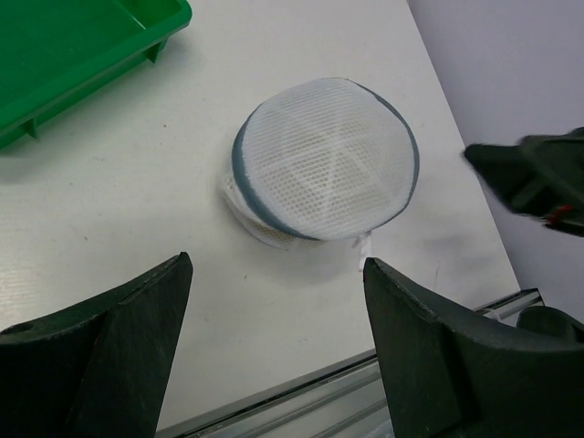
<question>distance camera point (x=117, y=38)
[centimeters]</question>
<answer>approx. 37.6 cm</answer>
<question>Range to point (x=371, y=338) in centimeters?</question>
<answer>approx. 43.1 cm</answer>
<question>Looking at this photo, what's the depth of point (x=416, y=361) in centimeters?</question>
<answer>approx. 9.0 cm</answer>
<question>I'm trying to figure out how much farther back point (x=462, y=80) is than point (x=498, y=342). Any idea in centimeters?</question>
<answer>approx. 69.9 cm</answer>
<question>is point (x=372, y=285) more distant from the lens than point (x=144, y=33)
True or false?</question>
<answer>false</answer>
